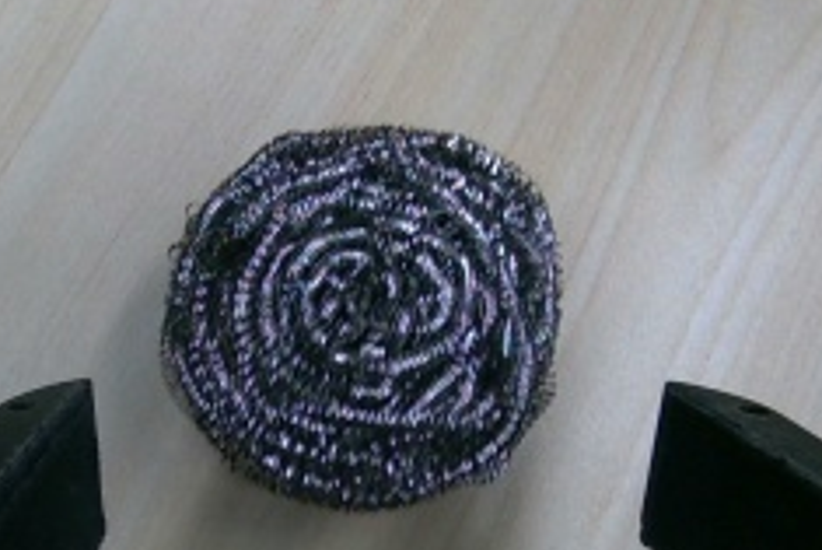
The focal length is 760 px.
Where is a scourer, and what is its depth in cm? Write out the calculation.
Pixel: (365, 313)
Endpoints: (166, 318), (557, 318)
Size in pixels = 557 - 166 = 391 px
Actual size ≈ 5.4 cm
Depth = focal length · actual size / size in pixels = 760 · 5.4 / 391 = 10.5 cm
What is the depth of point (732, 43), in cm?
15.1
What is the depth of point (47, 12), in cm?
14.8
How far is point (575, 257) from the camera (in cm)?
14.3
